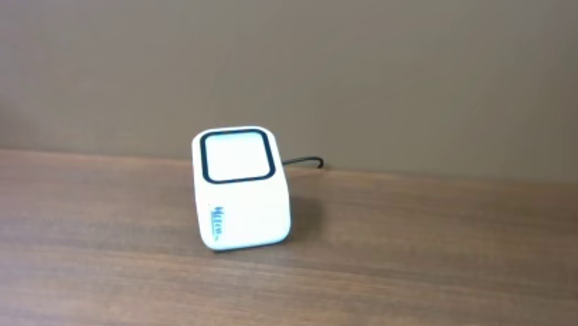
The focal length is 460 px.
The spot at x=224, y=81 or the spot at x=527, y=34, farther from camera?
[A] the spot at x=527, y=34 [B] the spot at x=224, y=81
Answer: [B]
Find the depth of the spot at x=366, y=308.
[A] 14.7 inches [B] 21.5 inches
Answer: [A]
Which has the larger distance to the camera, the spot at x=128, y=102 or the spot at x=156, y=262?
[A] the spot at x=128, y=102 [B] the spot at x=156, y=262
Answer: [A]
